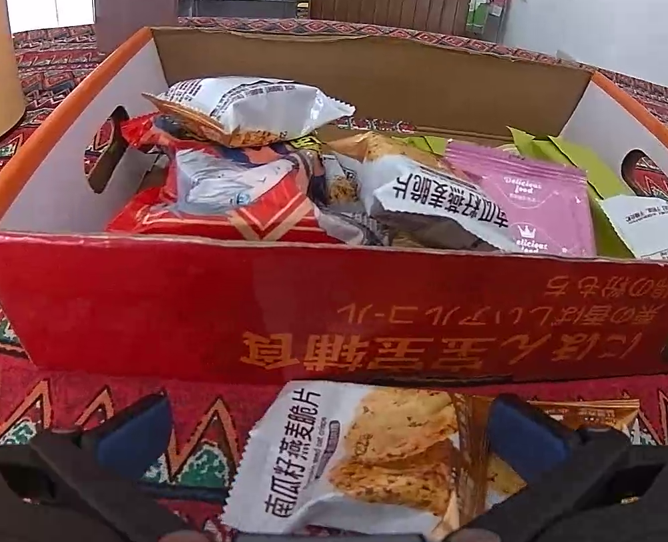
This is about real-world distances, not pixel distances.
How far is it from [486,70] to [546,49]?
1.454m

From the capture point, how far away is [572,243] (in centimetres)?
19.1

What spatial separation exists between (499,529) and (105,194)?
217 millimetres

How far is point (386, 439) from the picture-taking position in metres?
0.131

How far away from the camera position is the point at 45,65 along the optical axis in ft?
1.436

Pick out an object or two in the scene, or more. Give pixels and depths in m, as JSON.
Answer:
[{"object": "red cardboard box", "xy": [338, 319], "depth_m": 0.149}, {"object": "oat crisp packet", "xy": [358, 459], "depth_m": 0.128}]

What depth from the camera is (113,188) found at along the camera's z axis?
0.745 ft

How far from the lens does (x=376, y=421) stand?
0.445 ft

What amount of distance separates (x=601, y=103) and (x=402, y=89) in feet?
0.481

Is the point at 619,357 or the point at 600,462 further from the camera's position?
the point at 619,357

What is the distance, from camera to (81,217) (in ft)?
0.630

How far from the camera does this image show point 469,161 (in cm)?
20.8

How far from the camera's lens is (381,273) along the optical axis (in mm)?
136

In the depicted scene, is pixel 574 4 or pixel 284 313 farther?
pixel 574 4

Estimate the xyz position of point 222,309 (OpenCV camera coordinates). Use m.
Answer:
(-0.033, 0.011, 0.144)

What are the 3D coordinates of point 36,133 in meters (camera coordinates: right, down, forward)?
(-0.115, -0.053, 0.163)

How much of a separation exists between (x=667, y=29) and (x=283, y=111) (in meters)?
1.168

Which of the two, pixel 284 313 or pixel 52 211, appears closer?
pixel 284 313
